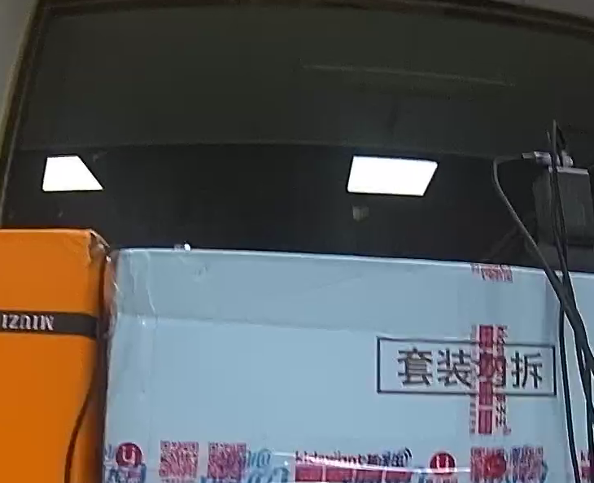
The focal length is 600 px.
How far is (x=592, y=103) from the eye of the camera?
305.0 centimetres

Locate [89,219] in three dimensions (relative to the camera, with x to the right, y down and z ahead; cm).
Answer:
(-103.3, -13.2, 292.9)

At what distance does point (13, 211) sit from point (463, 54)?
7.104ft

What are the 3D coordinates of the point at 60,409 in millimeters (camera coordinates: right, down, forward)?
(-148, 101, 349)

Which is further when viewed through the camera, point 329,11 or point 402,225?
point 402,225

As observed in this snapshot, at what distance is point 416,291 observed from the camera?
0.399 meters

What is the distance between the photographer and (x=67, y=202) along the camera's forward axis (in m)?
2.872

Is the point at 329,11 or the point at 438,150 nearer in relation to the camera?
the point at 329,11

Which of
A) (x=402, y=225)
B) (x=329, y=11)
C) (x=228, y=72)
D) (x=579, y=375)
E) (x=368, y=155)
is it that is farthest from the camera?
(x=402, y=225)

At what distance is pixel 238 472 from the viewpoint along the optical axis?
35.2 cm

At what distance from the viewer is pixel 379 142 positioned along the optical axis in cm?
332.1

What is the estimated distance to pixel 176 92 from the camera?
290.5cm

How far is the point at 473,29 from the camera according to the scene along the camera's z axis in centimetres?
262.6

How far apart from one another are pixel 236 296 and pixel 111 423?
0.113 meters

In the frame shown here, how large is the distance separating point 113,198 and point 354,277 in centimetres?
283.6

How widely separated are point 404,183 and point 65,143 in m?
1.842

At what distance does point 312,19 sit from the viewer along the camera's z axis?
2.602 metres

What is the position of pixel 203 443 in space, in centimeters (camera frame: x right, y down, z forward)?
(-5.8, 12.2, 35.5)

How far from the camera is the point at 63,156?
275.3 cm

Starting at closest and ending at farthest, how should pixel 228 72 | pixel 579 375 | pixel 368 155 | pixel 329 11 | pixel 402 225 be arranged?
pixel 579 375 → pixel 329 11 → pixel 228 72 → pixel 368 155 → pixel 402 225

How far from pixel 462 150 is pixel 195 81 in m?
1.555

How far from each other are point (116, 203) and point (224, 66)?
0.881 m

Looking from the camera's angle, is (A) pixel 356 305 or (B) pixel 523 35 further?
(B) pixel 523 35
